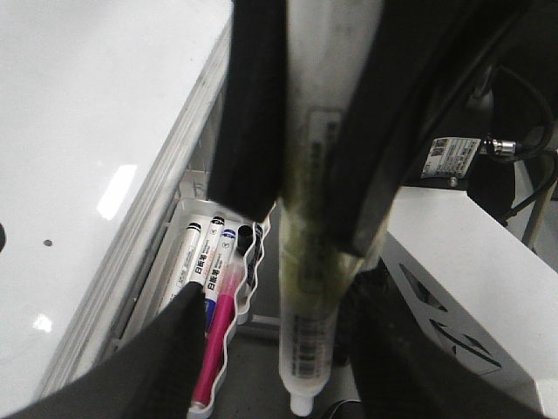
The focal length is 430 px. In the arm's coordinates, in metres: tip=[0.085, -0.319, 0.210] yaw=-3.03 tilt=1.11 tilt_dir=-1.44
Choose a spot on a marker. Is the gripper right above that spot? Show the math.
Marker: at (179, 274)
Spot straight below the gripper: (277, 314)
Offset right in the image ≈ -0.095 m
Offset up in the image ≈ 0.164 m
Image right, in the arm's axes = (cos(yaw), sin(yaw)) = (cos(-3.03), sin(-3.03)) = (-0.994, -0.111)
Image up, in the arm's axes = (-sin(yaw), cos(yaw)) = (0.111, -0.994)
Move = offset right × image right + offset up × image up = -0.095 × (-0.994, -0.111) + 0.164 × (0.111, -0.994) = (0.113, -0.152) m
New position = tip + move = (0.085, -0.319) + (0.113, -0.152) = (0.198, -0.471) m
Length of the move = √(0.113² + (-0.152)²) = 0.189 m
Lined up (within 0.02 m)? 0.189 ≥ 0.02, so no
